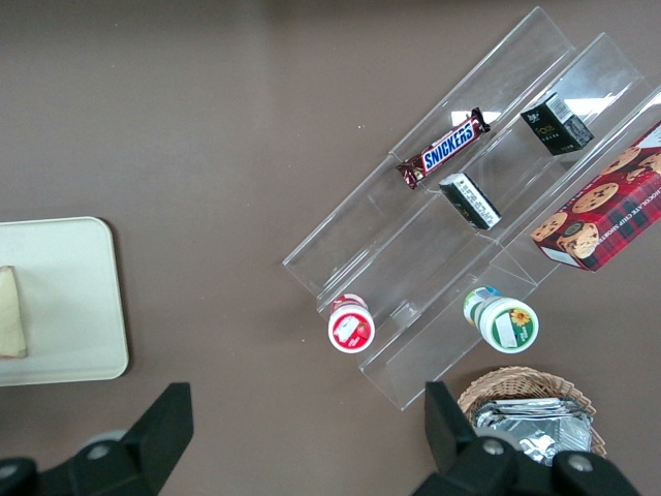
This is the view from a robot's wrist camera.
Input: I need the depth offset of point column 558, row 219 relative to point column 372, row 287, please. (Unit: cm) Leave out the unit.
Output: -18.4
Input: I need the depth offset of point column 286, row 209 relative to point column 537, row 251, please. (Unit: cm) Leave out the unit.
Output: 8.0
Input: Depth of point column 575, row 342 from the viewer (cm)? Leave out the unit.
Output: 61.6
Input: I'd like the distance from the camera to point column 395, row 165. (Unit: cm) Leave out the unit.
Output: 59.4
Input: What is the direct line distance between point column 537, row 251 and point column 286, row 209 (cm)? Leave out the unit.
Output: 34.6
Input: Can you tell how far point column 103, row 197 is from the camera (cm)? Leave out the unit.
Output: 60.7
